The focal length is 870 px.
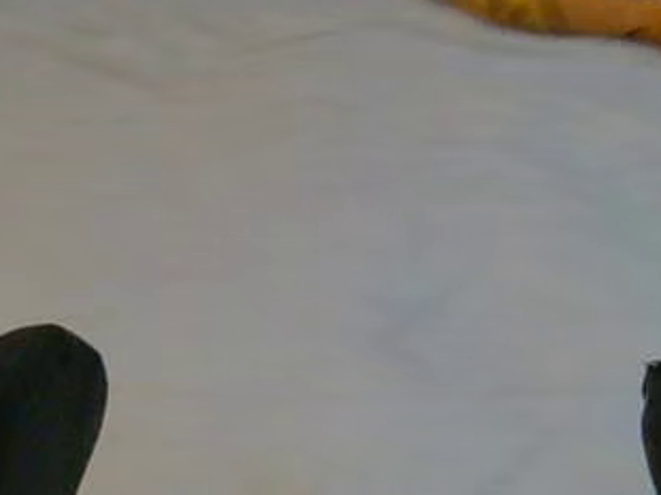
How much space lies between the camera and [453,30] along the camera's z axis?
77.5 centimetres

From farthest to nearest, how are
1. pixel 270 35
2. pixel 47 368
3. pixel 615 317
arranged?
pixel 270 35 → pixel 615 317 → pixel 47 368

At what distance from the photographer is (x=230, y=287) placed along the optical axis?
0.48m

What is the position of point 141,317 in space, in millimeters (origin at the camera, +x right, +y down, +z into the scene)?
(-100, 38, 459)

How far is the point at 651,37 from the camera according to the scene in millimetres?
690

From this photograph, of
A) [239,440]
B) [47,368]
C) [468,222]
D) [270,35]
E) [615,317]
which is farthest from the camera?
[270,35]

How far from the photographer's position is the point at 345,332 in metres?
0.44

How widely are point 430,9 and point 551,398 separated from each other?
20.37 inches

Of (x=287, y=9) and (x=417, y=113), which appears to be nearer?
(x=417, y=113)

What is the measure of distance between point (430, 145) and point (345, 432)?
0.27 metres

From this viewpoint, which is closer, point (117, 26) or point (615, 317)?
point (615, 317)

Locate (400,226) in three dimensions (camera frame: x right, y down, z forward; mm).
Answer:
(41, -12, 516)

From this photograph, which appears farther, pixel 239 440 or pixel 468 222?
pixel 468 222

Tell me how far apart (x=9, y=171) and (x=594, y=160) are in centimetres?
39.7

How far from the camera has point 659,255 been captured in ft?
1.55

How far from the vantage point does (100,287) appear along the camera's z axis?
1.589ft

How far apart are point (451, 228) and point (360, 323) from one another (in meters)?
0.10

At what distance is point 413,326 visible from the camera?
43.9 centimetres

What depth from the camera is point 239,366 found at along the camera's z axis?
423 millimetres

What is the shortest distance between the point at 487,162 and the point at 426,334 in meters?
0.18

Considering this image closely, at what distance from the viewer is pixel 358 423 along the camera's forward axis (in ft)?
1.27

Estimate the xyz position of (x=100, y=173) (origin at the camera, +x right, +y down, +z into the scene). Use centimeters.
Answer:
(-15.8, -5.1, 60.0)

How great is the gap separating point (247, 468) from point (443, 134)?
0.32 meters
